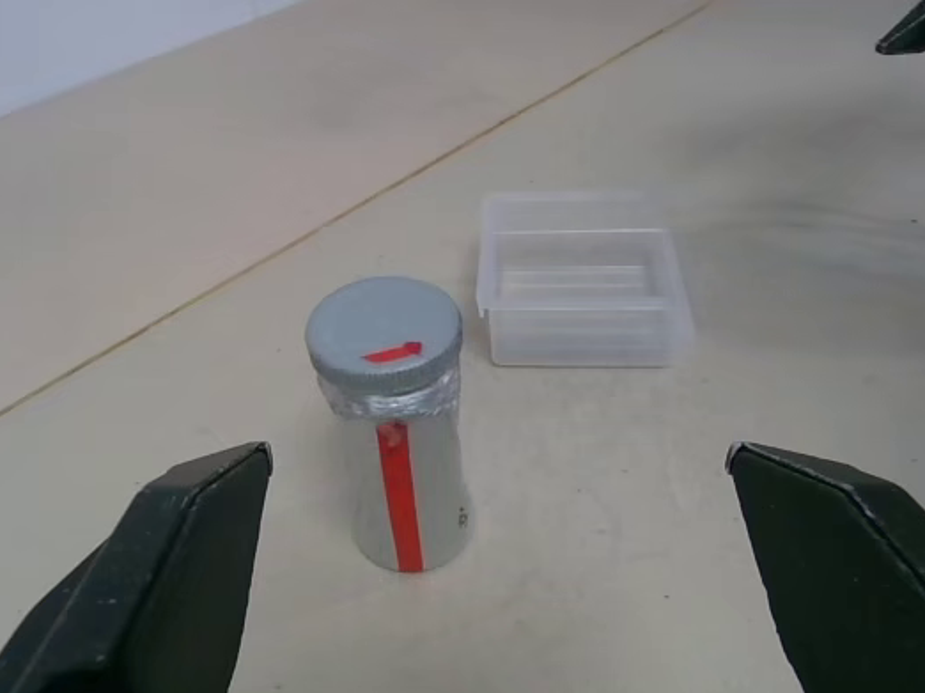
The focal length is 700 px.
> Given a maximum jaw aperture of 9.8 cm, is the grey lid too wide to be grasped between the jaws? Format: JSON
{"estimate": false}
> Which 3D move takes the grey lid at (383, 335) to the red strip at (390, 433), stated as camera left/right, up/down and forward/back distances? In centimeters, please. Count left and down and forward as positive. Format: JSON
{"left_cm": -0.2, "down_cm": 2.8, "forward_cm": 0.7}
